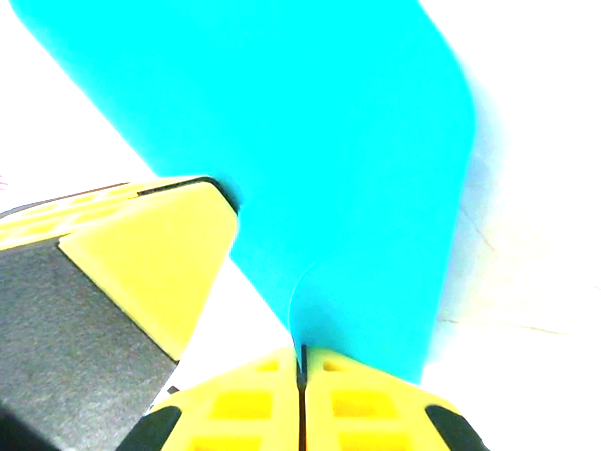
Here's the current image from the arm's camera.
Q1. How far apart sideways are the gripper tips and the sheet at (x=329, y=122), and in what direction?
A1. Right: 0.5 centimeters.

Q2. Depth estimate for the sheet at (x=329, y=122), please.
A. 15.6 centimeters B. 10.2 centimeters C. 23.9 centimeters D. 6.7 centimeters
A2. D

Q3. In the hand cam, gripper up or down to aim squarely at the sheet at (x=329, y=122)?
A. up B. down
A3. A

